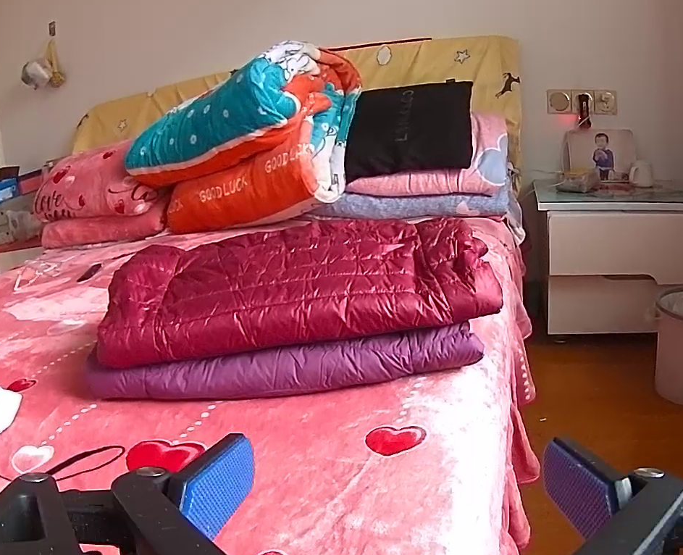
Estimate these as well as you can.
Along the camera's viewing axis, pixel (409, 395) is 56.7 centimeters out.
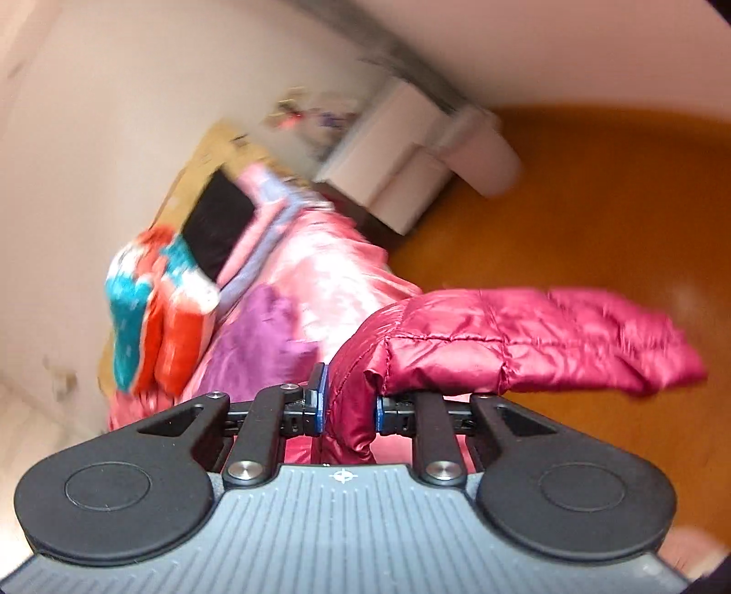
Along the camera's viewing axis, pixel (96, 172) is 136.7 centimeters out.
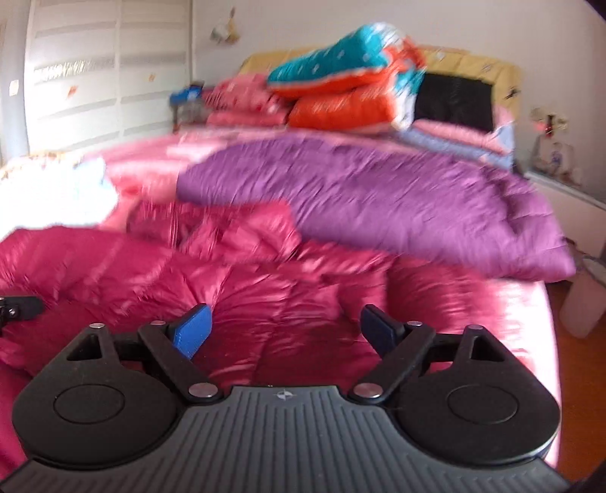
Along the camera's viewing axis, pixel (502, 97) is 91.0 centimeters out.
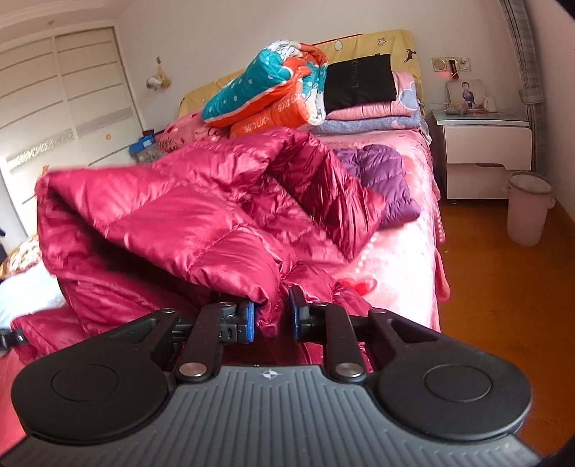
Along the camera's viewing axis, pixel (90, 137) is 203.2 centimeters out.
